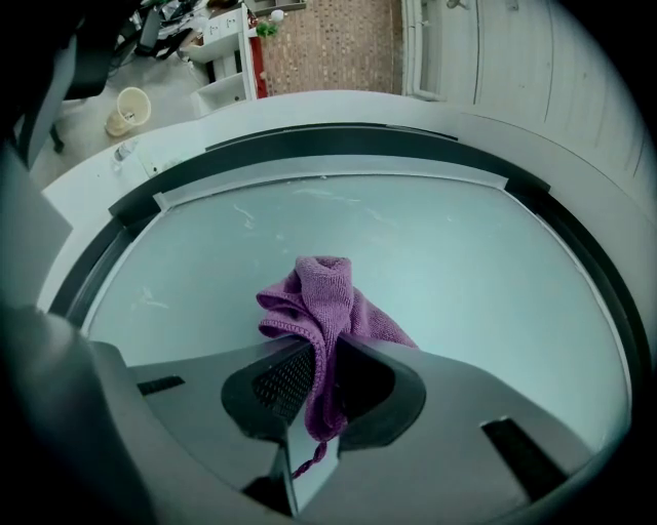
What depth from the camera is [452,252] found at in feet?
0.58

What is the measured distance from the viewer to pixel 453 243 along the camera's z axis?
188mm

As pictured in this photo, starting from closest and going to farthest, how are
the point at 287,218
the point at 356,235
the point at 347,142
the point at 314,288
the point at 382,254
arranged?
1. the point at 314,288
2. the point at 382,254
3. the point at 356,235
4. the point at 287,218
5. the point at 347,142

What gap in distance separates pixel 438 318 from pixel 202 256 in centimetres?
30.7

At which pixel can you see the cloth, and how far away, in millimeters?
[330,297], 102 millimeters

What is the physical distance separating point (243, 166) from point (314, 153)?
18.6 centimetres

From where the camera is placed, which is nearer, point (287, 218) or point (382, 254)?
point (382, 254)

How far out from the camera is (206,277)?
0.554ft

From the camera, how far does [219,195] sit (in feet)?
1.19

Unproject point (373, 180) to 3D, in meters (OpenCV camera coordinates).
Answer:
(0.107, -0.187, 0.342)

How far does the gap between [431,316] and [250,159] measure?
466mm

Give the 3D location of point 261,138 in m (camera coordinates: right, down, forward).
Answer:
(-0.158, -0.283, 0.295)

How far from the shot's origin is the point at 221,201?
12.87 inches

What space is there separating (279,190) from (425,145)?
393 millimetres

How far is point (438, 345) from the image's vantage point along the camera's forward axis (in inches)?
4.19

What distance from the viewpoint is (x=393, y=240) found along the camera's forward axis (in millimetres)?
196

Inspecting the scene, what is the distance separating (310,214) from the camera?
0.25 m

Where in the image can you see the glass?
[462,266]

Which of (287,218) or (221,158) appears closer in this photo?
(287,218)
